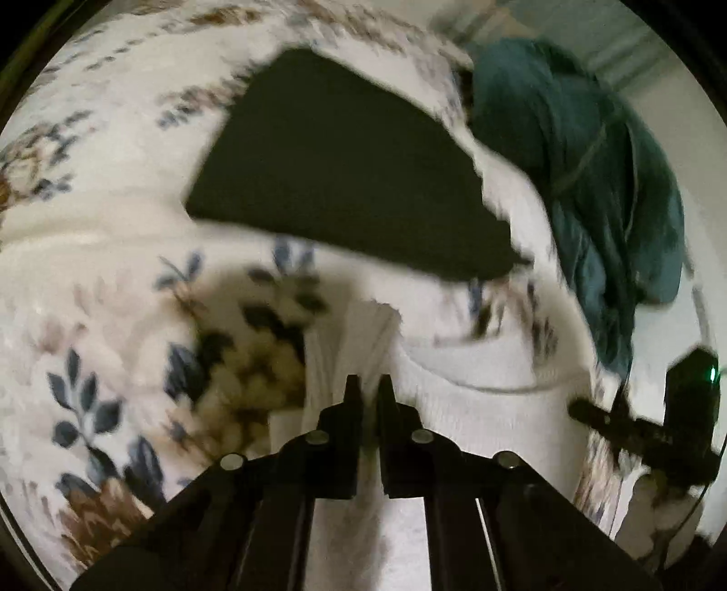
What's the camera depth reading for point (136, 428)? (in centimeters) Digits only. 10.8
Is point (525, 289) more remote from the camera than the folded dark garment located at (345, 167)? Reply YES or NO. YES
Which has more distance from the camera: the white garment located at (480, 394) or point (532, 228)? point (532, 228)
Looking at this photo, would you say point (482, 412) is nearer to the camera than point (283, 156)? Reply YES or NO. NO
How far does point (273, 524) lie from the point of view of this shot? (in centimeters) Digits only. 4.3
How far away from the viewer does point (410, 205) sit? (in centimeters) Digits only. 21.4
